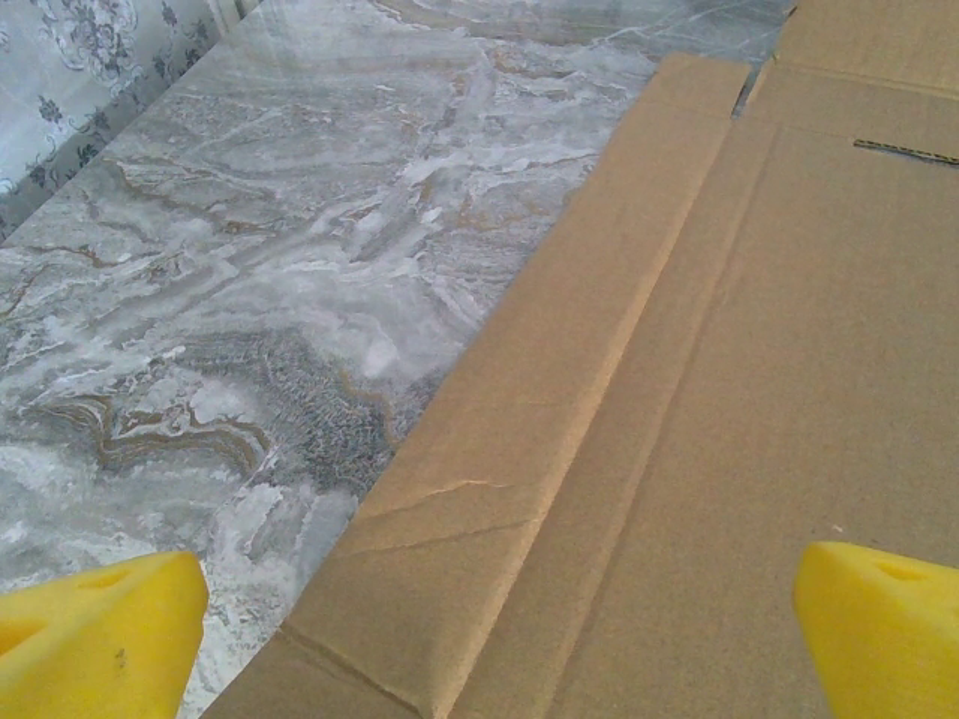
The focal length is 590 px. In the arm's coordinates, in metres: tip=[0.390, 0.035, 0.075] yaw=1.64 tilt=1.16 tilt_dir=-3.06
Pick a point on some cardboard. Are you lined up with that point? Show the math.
Cardboard: pixel (708, 385)
Where the gripper would land if it went straight down: (501, 670)
Error right in the image ≈ 0.065 m
Error up in the image ≈ 0.080 m
Image right, in the arm's axes = (cos(yaw), sin(yaw)) = (cos(1.64), sin(1.64)) = (-0.069, 0.998)
Image up, in the arm's axes = (-sin(yaw), cos(yaw)) = (-0.998, -0.069)
Move = error right × image right + error up × image up = 0.065 × (-0.069, 0.998) + 0.080 × (-0.998, -0.069) = (-0.084, 0.059) m
Target = tip + move = (0.390, 0.035) + (-0.084, 0.059) = (0.306, 0.094) m
Distance to move = √((-0.084)² + 0.059²) = 0.103 m
Lined up (within 0.02 m)? 0.103 ≥ 0.02, so no
